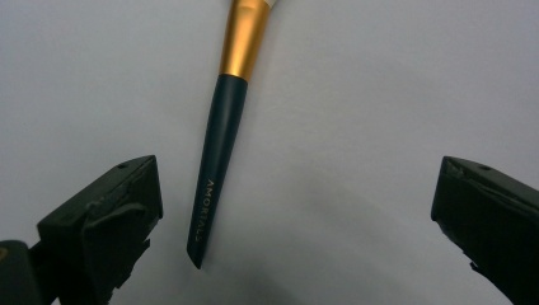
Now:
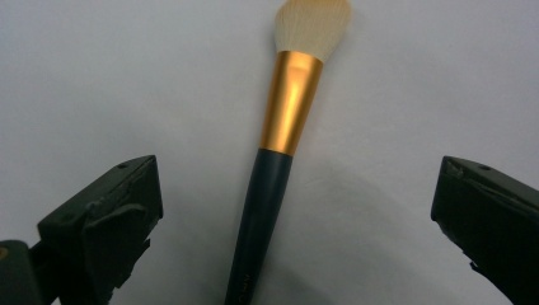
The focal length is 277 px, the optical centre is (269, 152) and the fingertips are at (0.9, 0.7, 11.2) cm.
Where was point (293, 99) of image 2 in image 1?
[244, 33]
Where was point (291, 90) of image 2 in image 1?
[243, 26]
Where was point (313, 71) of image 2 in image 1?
[261, 13]
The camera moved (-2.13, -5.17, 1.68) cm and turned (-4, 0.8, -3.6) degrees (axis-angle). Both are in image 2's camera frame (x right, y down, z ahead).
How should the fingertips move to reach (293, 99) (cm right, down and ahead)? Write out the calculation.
In image 1: (244, 33)
Lens distortion: small
Corrected for the turn = (244, 33) rotated by (4, -0.8, 3.6) degrees = (248, 8)
Shift in y = 8 - 99 = -91 px
Pixels from centre = 8 - 152 = -144 px
Depth = (focal length · move down - pixels from centre · move ahead) / shift = (277 · (-5.17) - (-144) · 1.68) / (-91) = (-1432.09 - (-241.92)) / (-91) = -1190.17 / (-91) = 13.1 cm
Right of the camera = (x - centre x) · depth / focal length = (293 - 269) · 13.1 / 277 = 1.1 cm
Down from the camera = (y - centre y) · depth / focal length = (99 - 152) · 13.1 / 277 = -2.5 cm
From the fingertips = (right, down, depth) - fingertips = (1.1, -2.5, 13.1) - (0.9, 0.7, 11.2) = (0.2, -3.2, 1.9) cm
Between the fingers? no
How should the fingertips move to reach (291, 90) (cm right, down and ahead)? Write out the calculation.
In image 1: (243, 26)
Lens distortion: small
Corrected for the turn = (243, 26) rotated by (4, -0.8, 3.6) degrees = (247, 0)
Shift in y = 0 - 90 = -90 px
Pixels from centre = 0 - 152 = -152 px
Depth = (focal length · move down - pixels from centre · move ahead) / shift = (277 · (-5.17) - (-152) · 1.68) / (-90) = (-1432.09 - (-255.36)) / (-90) = -1176.73 / (-90) = 13.1 cm
Right of the camera = (x - centre x) · depth / focal length = (291 - 269) · 13.1 / 277 = 1.0 cm
Down from the camera = (y - centre y) · depth / focal length = (90 - 152) · 13.1 / 277 = -2.9 cm
From the fingertips = (right, down, depth) - fingertips = (1.0, -2.9, 13.1) - (0.9, 0.7, 11.2) = (0.1, -3.6, 1.9) cm
Between the fingers? no
